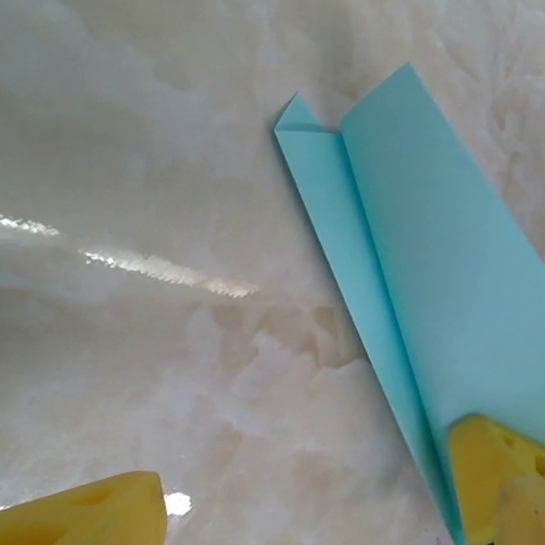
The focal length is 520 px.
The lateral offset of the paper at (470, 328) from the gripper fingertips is 4 centimetres to the right.
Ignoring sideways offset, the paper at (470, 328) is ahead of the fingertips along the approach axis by 7 centimetres.
